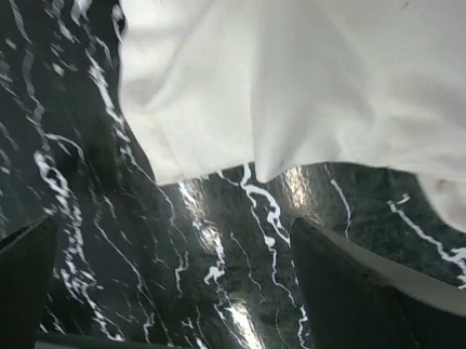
Along the approach vector, what's the offset from the TCP to the large cream cloth t-shirt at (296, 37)? No need to be exact. Roughly 91 millimetres.
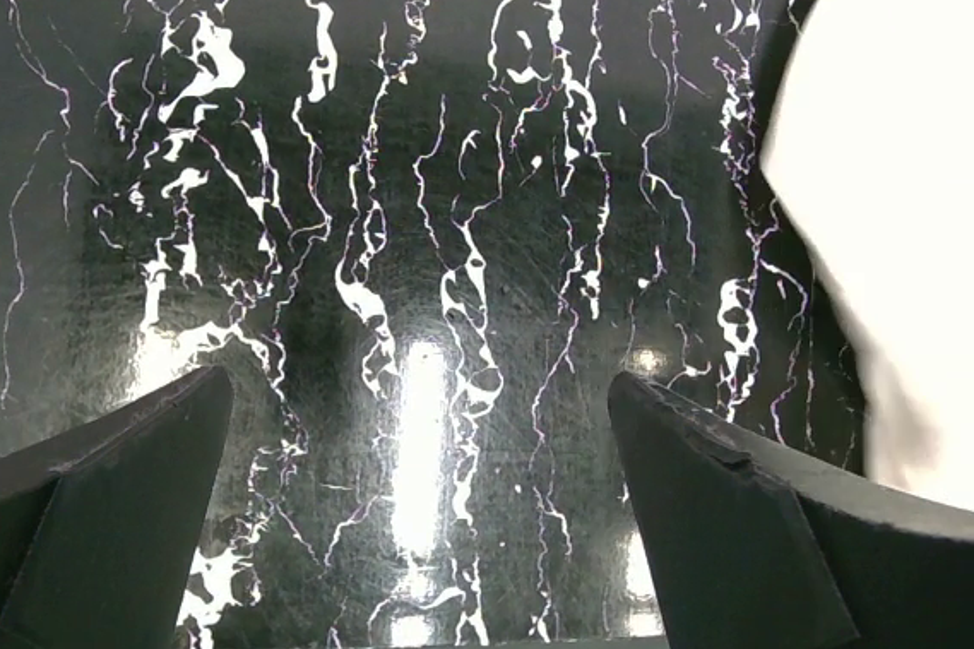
Along the approach vector, what's the offset from the TCP to the large cream cloth t-shirt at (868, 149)? No need to be exact. Roughly 238 millimetres.
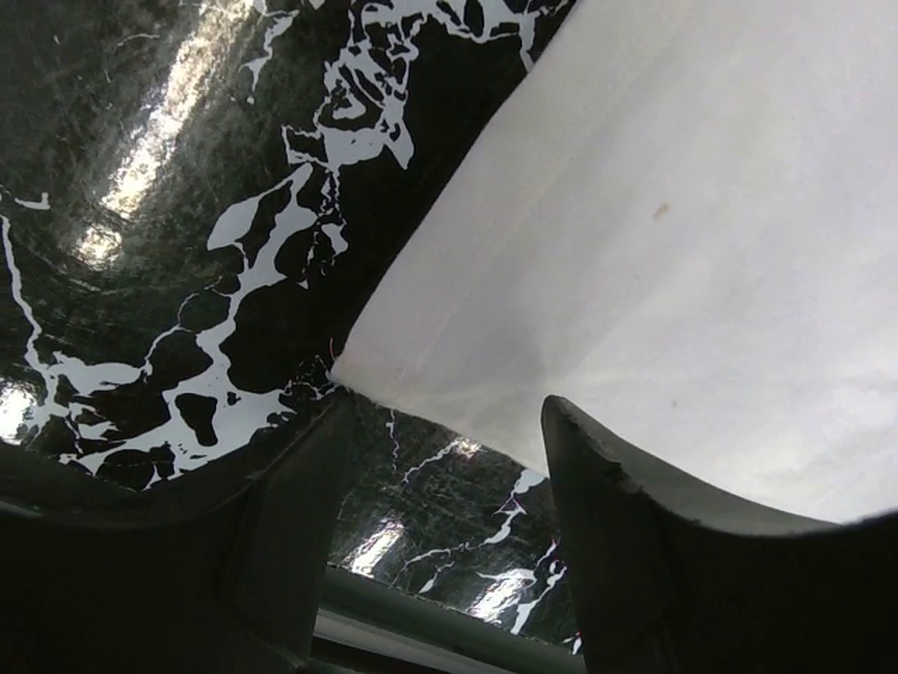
Along the approach vector, what's the offset from the TCP to the large cream cloth t-shirt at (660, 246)? No need to be exact. Roughly 33 millimetres.
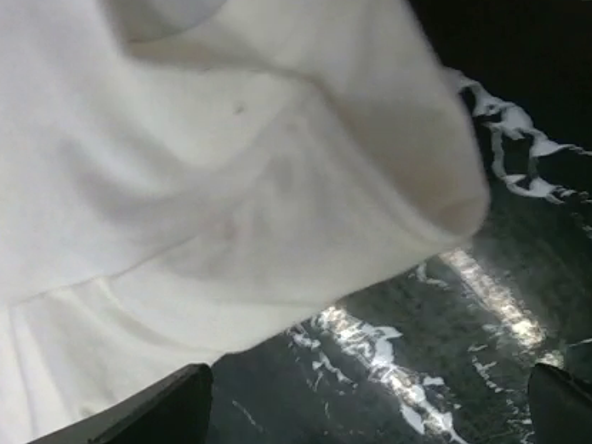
Along the approach vector, what's the offset from the TCP to the large cream cloth t-shirt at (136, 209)? No need to be exact. Roughly 74 millimetres.
